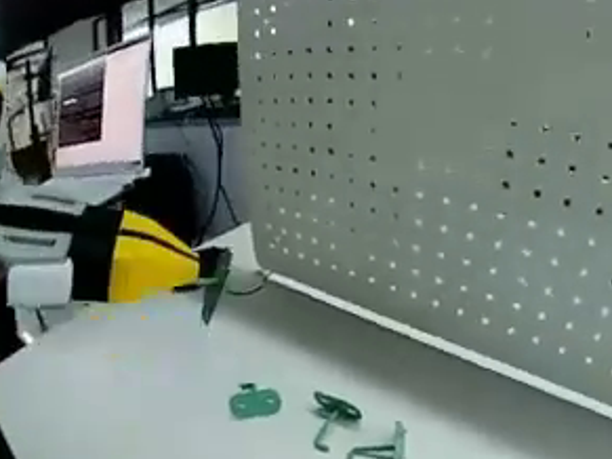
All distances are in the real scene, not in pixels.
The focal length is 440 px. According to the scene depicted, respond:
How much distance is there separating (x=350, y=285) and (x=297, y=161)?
148 millimetres

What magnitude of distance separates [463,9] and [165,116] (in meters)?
2.82

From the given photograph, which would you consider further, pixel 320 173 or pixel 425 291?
pixel 320 173

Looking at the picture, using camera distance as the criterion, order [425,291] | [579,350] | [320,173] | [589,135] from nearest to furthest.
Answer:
[589,135]
[579,350]
[425,291]
[320,173]

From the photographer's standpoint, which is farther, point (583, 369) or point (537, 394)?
point (537, 394)

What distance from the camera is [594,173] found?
0.883 feet

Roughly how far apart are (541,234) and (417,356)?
174mm

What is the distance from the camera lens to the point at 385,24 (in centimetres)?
35.4

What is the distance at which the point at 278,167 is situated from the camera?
50.7 centimetres

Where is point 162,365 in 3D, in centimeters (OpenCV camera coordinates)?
(-15.5, 13.3, 43.7)

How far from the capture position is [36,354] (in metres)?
0.48

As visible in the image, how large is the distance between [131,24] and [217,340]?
19.294ft

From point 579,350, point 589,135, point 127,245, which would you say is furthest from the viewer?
point 579,350

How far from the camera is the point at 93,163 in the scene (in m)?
0.80

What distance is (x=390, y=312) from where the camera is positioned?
0.45m

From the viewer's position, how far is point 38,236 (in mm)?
177

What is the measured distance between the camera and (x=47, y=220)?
0.20m

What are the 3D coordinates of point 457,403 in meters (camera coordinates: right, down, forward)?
(0.129, 0.148, 0.344)

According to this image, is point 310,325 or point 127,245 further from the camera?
point 310,325

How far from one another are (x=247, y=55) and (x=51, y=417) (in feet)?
1.42

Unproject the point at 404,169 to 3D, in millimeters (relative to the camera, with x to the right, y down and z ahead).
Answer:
(86, -55, 388)

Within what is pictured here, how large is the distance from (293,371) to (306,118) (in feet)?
0.83

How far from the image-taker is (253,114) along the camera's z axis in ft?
1.67
